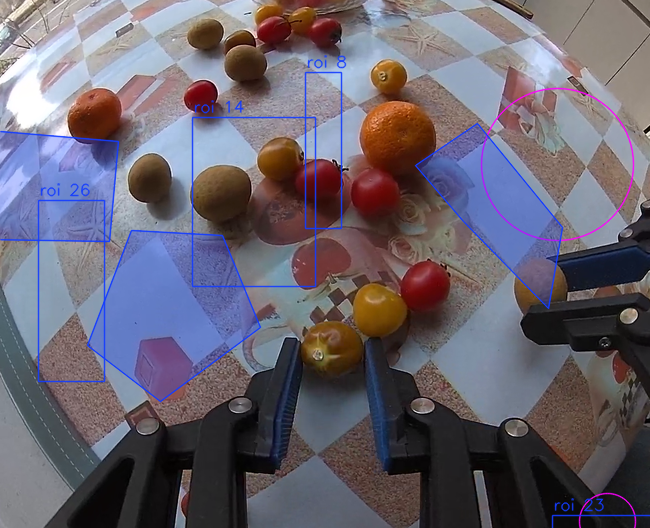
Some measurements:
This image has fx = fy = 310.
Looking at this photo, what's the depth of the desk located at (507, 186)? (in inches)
6
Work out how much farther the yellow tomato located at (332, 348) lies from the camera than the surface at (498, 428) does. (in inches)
2
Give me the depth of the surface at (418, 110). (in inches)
5
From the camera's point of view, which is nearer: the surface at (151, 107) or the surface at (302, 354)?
surface at (302, 354)
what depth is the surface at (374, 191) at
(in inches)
5
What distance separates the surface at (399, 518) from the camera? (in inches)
4
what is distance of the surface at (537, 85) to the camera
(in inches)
7
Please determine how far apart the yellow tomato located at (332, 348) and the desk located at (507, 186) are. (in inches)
5
